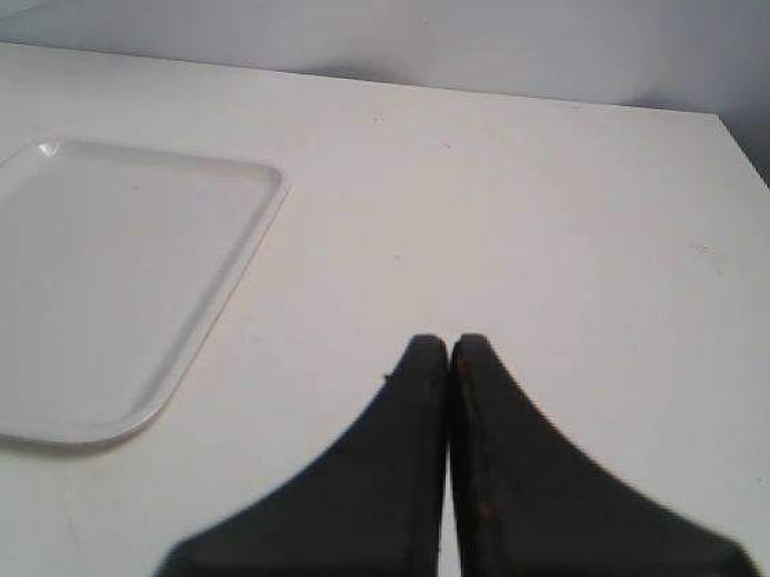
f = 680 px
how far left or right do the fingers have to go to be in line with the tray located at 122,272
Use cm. left 18.7
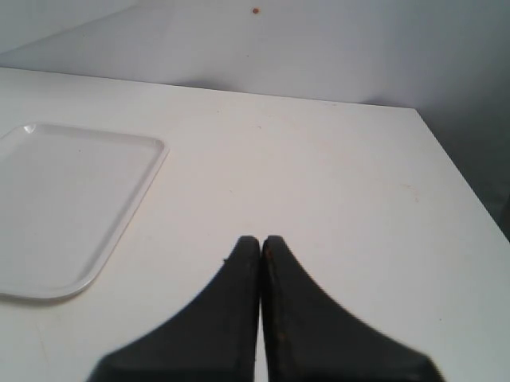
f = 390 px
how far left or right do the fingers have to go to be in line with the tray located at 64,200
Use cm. left 19.4
